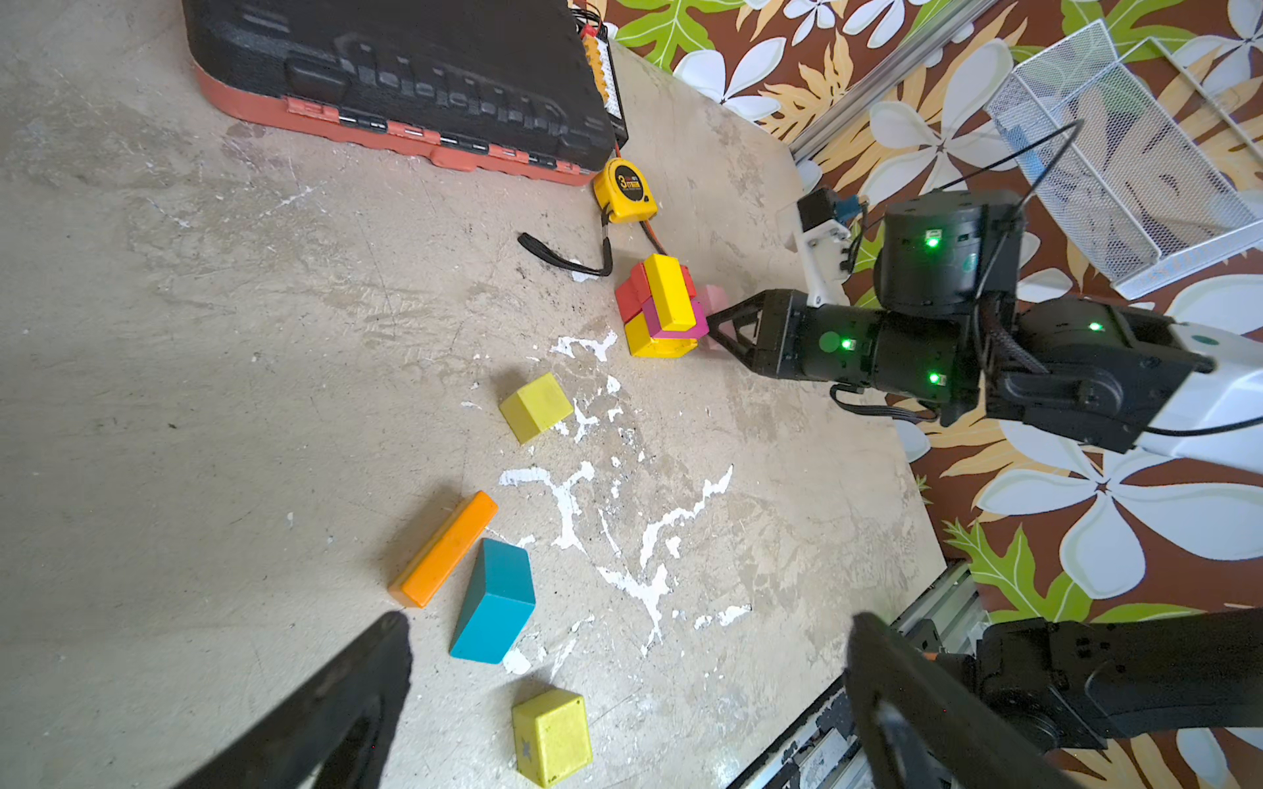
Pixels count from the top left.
Operator: How far are the orange bar at (445, 549) and the yellow cube at (553, 736) from each other?
Robot: 10.4 cm.
Operator: How wide is the teal block from the gripper's point of view?
Robot: 3.6 cm.
